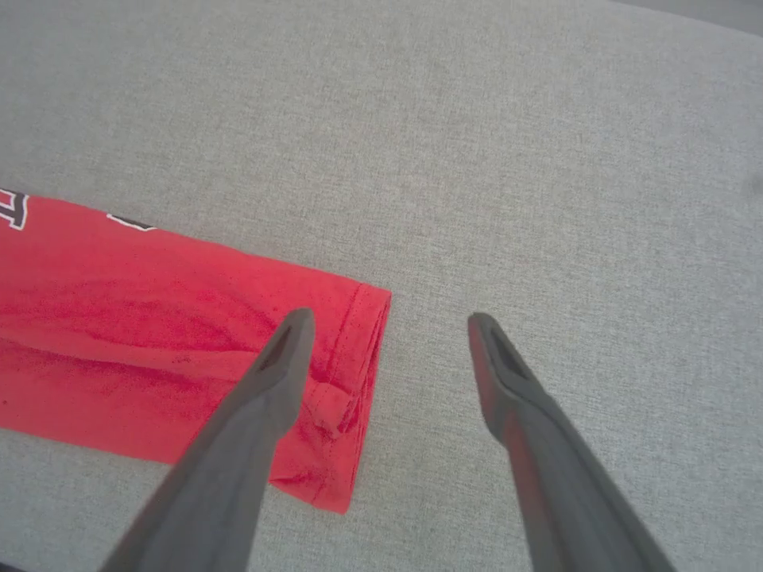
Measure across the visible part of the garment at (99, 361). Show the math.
True size: about 12.6 cm
Opposite edges: (78, 444), (135, 222)
Size in pixels = sqrt((135 - 78)^2 + (444 - 222)^2) = 229 px
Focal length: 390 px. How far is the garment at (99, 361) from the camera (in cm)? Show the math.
Distance = focal length * true size / size in pixels = 390 * 12.6 / 229 = 21.5 cm
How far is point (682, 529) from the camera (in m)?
0.197
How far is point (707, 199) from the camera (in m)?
0.245
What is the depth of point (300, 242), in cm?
22.9
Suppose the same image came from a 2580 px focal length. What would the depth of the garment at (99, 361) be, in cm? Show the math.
Distance = focal length * true size / size in pixels = 2580 * 12.6 / 229 = 142.0 cm
